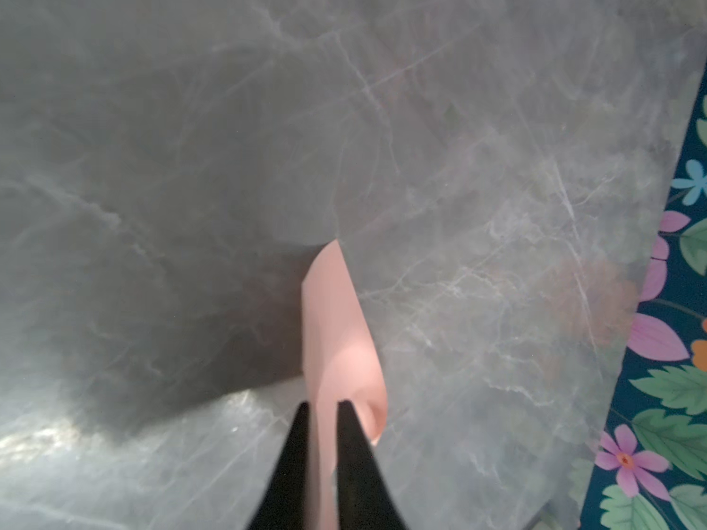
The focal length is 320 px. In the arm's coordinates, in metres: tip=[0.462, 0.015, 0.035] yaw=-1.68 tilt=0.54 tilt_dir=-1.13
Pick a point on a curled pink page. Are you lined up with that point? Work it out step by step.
Curled pink page: at (329, 322)
Going straight down, the gripper lands at: (296, 386)
Gap right in the image ~ 0.010 m
Gap up in the image ~ 0.023 m
Image right, in the arm's axes = (cos(yaw), sin(yaw)) = (cos(-1.68), sin(-1.68)) = (-0.109, -0.994)
Image up, in the arm's axes = (-sin(yaw), cos(yaw)) = (0.994, -0.109)
Move = gap right * image right + gap up * image up = 0.010 * (-0.109, -0.994) + 0.023 * (0.994, -0.109) = (0.022, -0.012) m
Target = tip + move = (0.462, 0.015) + (0.022, -0.012) = (0.484, 0.003) m
Distance to move = sqrt(0.022**2 + (-0.012)**2) = 0.025 m
Lined up (within 0.02 m)? 0.025 >= 0.02, so no
